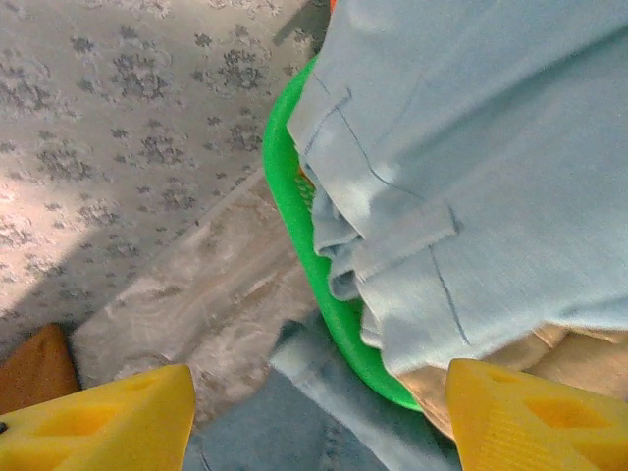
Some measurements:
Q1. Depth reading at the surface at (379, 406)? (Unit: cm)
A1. I'd estimate 23.8 centimetres.

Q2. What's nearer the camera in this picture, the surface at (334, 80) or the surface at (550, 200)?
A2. The surface at (550, 200), it seems.

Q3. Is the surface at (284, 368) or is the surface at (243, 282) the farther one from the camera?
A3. The surface at (243, 282) lies farther out.

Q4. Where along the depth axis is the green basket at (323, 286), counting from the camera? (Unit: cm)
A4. Close to 26.7 centimetres.

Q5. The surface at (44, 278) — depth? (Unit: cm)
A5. The camera is 47.5 centimetres from the surface at (44, 278).

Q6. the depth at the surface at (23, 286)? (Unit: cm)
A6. Approximately 47.1 centimetres.

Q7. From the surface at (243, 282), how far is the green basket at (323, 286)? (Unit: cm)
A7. 18.5 centimetres or so.

